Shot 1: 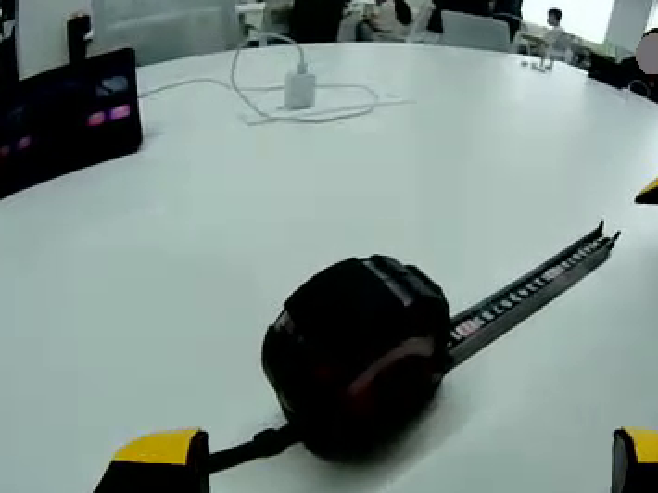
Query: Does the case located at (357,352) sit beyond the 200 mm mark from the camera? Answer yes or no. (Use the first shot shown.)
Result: no
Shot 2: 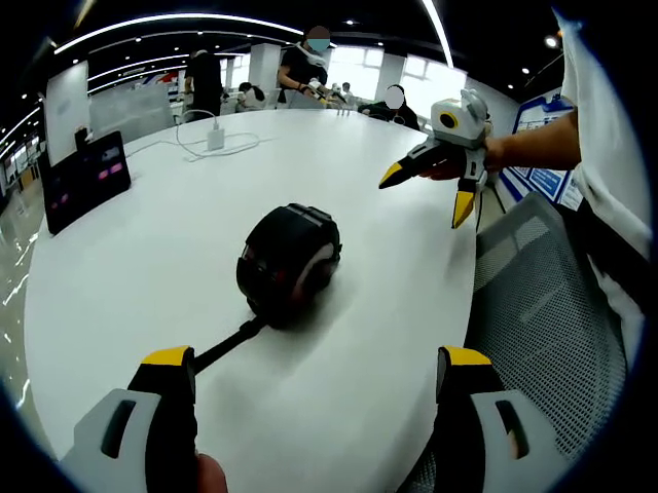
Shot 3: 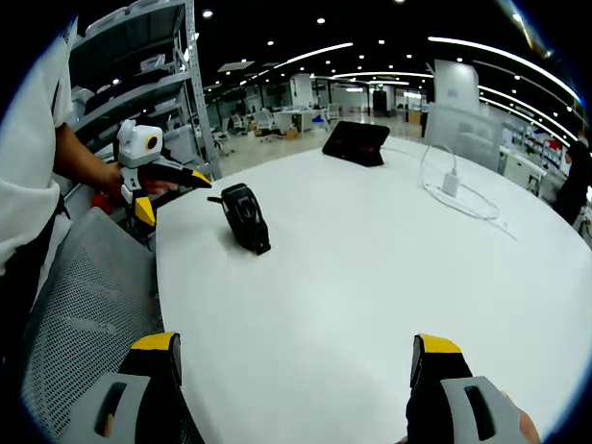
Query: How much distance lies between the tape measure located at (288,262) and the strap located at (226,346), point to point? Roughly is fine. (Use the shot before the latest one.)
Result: 88 mm
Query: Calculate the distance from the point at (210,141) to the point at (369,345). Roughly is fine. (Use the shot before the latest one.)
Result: 544 mm
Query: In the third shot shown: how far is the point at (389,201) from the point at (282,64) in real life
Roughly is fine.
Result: 6377 mm
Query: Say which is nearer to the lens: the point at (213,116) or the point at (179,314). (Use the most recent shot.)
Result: the point at (179,314)
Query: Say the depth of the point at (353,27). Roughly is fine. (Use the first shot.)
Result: 3172 mm
